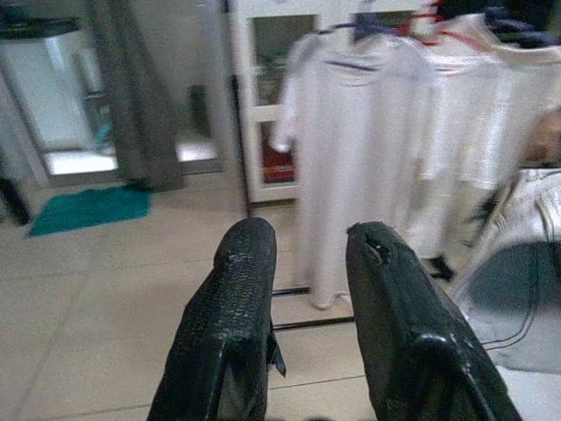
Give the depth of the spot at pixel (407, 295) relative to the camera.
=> Maybe 6.5 cm.
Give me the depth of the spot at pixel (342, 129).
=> 83.0 cm from the camera.
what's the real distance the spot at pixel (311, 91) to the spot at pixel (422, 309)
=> It comes to 83.0 cm.
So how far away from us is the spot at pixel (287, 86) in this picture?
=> I'd say 86.9 cm.
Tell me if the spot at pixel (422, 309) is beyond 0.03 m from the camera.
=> Yep
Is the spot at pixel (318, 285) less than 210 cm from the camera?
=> Yep
